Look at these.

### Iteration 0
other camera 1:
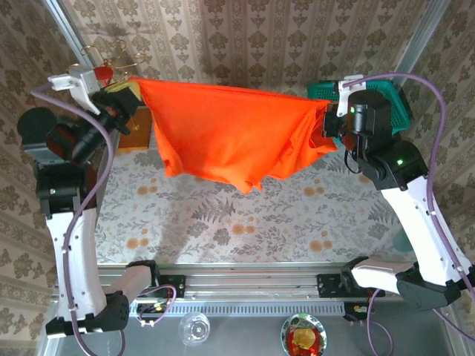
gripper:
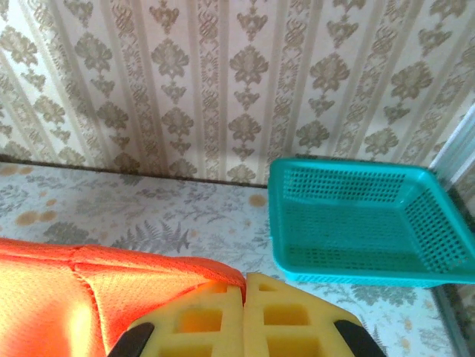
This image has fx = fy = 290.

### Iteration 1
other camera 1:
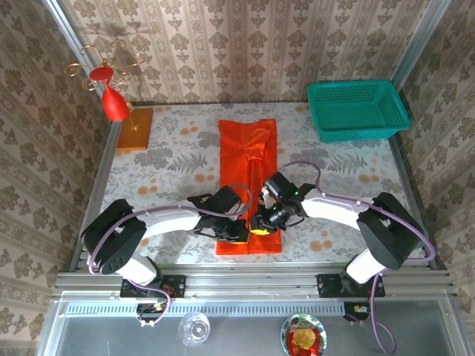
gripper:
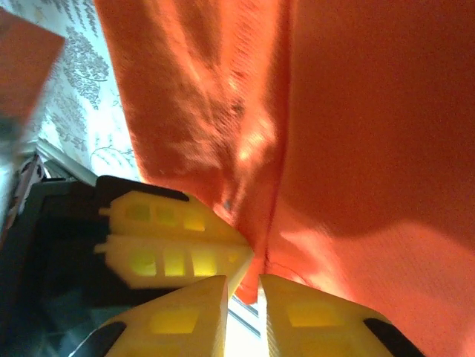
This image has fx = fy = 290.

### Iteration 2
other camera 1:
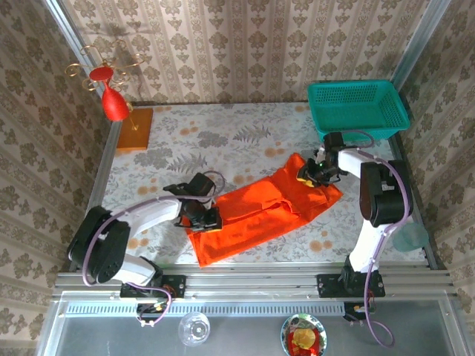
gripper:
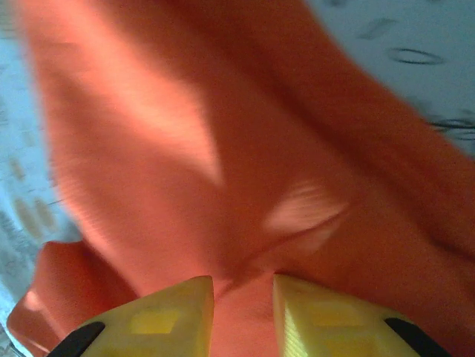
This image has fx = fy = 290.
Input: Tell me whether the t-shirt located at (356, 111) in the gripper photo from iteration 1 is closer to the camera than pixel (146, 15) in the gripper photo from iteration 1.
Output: Yep.
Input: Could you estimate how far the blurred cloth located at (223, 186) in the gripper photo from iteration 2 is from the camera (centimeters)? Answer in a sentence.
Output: Along the camera's viewing axis, the blurred cloth located at (223, 186) in the gripper photo from iteration 2 is 9.3 cm out.
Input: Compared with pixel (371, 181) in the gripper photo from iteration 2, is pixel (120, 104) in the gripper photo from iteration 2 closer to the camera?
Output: Nope.
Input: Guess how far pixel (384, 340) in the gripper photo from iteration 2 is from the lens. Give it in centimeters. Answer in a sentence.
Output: From the lens, pixel (384, 340) in the gripper photo from iteration 2 is about 5.6 cm away.
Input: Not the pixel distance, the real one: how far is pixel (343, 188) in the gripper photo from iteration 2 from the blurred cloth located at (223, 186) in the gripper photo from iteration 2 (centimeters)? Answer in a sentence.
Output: The estimated distance from the blurred cloth located at (223, 186) in the gripper photo from iteration 2 to pixel (343, 188) in the gripper photo from iteration 2 is 3.7 cm.
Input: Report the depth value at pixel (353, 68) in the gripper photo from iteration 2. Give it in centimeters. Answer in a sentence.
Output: The image puts pixel (353, 68) in the gripper photo from iteration 2 at a depth of 6.5 cm.
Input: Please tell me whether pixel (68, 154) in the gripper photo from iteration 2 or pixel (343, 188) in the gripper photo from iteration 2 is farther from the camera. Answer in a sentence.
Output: Comparing pixel (343, 188) in the gripper photo from iteration 2 and pixel (68, 154) in the gripper photo from iteration 2, the more distant object is pixel (68, 154) in the gripper photo from iteration 2.
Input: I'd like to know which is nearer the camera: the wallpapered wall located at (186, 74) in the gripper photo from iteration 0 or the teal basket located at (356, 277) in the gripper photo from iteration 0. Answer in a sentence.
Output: Weighing the wallpapered wall located at (186, 74) in the gripper photo from iteration 0 against the teal basket located at (356, 277) in the gripper photo from iteration 0 for camera distance, the nearer is the teal basket.
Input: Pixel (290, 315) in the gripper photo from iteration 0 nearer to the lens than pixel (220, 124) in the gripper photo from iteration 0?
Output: Yep.
